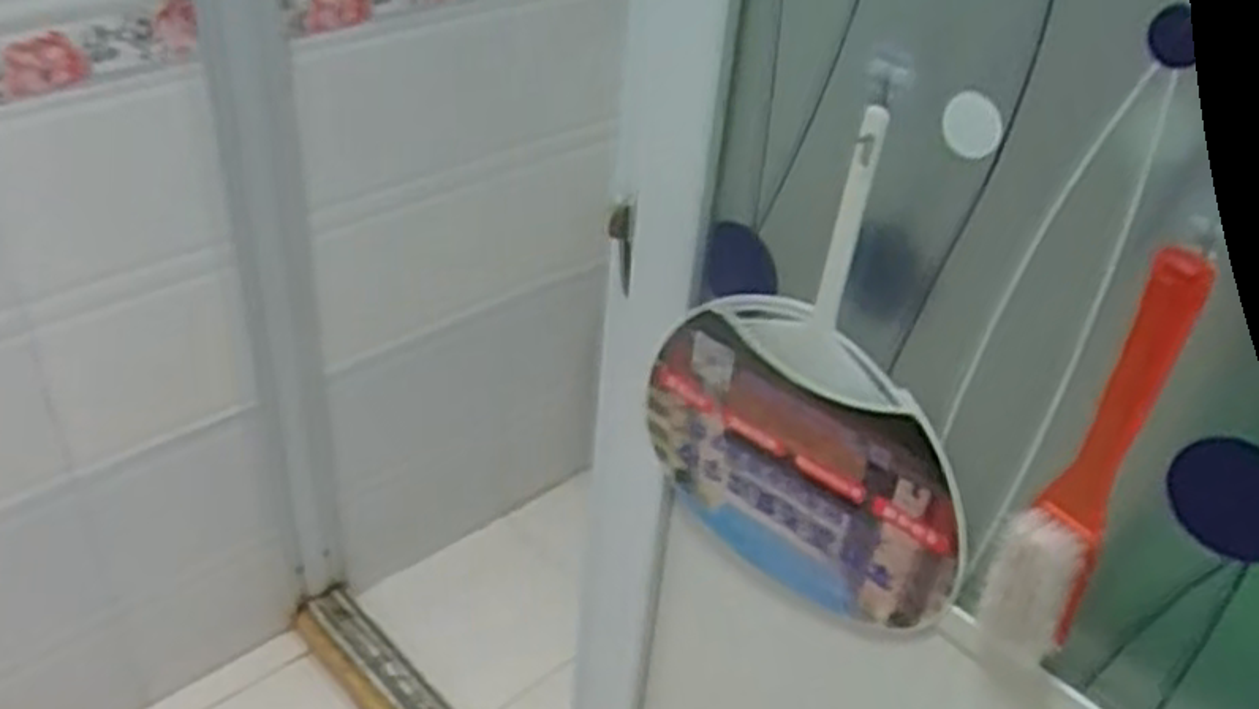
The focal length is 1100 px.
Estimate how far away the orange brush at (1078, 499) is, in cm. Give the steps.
Edge pixels: (1181, 245), (1007, 653)
Real span across the line of sight ≈ 20.3 cm
Span in the image = √((1181 - 1007)² + (653 - 245)²) = 444 px
Distance = focal length · real span / span in the image = 1100 · 20.3 / 444 = 50.3 cm
